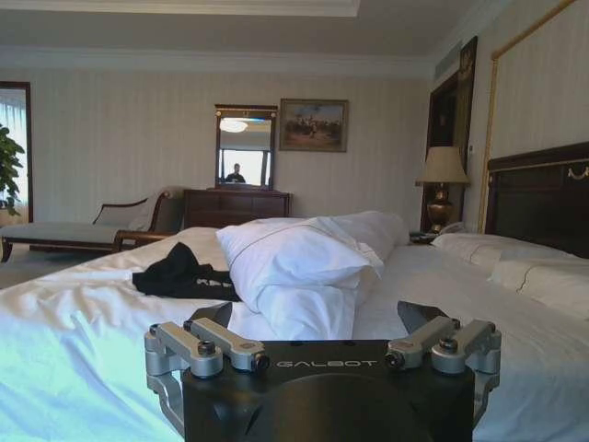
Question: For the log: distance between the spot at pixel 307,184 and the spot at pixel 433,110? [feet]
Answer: 5.3 ft

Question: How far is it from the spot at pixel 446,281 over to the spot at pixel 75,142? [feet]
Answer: 15.0 ft

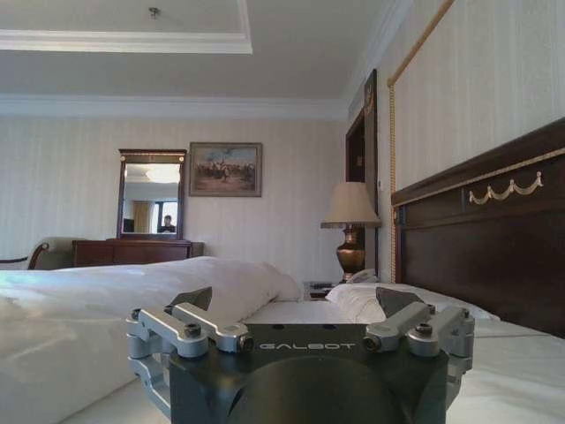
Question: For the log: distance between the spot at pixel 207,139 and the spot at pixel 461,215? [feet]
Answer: 9.9 ft

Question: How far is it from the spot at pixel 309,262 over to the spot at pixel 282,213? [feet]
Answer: 2.0 ft

